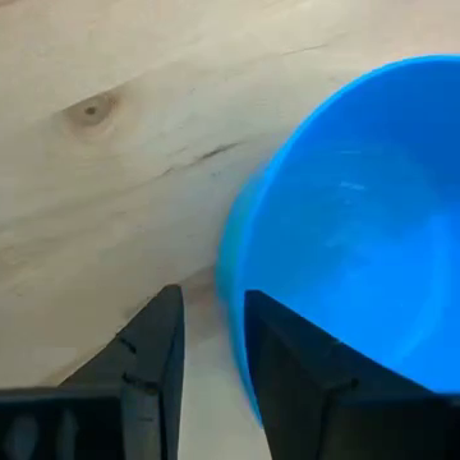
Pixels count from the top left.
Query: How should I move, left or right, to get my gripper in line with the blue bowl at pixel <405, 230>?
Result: Right
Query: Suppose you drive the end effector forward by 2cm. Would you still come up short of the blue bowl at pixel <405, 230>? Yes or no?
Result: Yes
